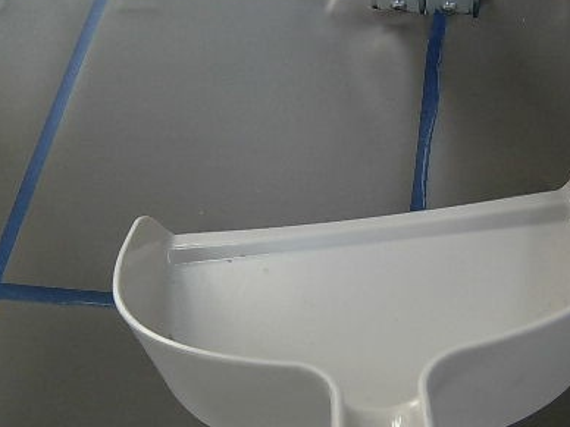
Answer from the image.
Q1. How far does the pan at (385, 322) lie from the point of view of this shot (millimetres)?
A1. around 263 mm

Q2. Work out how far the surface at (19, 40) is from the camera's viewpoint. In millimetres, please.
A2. around 516 mm

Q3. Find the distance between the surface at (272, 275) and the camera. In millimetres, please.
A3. around 288 mm

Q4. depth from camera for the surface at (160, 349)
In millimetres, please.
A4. around 208 mm

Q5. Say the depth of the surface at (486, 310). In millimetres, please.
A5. around 262 mm

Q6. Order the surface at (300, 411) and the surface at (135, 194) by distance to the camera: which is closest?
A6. the surface at (300, 411)

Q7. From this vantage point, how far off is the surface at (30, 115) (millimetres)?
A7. around 478 mm

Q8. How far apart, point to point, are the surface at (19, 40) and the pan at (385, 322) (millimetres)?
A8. around 378 mm

